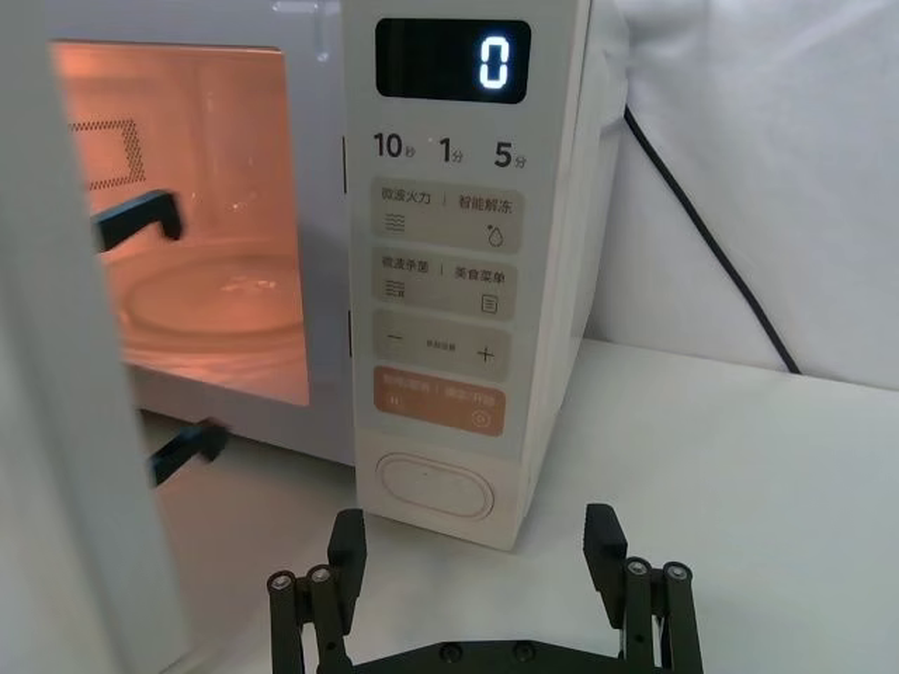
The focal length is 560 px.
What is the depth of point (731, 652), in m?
0.233
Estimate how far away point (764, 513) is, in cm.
31.3
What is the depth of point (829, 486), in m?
0.337
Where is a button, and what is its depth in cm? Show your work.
Position in the image: (451, 490)
Edge pixels: (376, 469), (491, 502)
Span in pixels = sqrt((491 - 376)**2 + (502 - 469)**2) = 120 px
True span ~ 5.7 cm
Depth = focal length * true span / span in pixels = 560 * 5.7 / 120 = 26.6 cm
